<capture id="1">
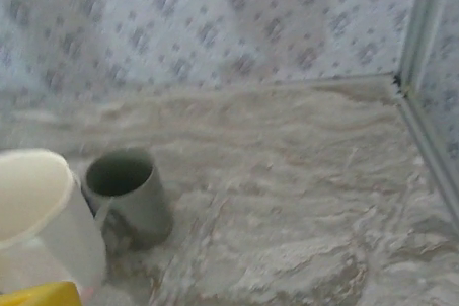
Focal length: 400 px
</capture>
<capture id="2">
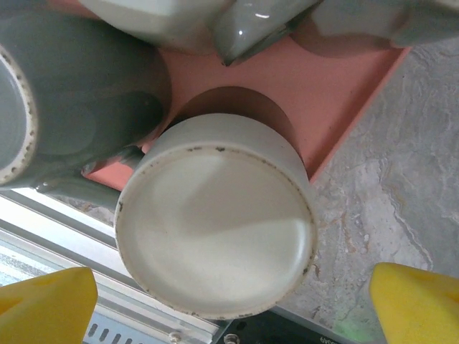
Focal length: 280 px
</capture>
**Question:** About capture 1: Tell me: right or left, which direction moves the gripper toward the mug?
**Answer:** Left

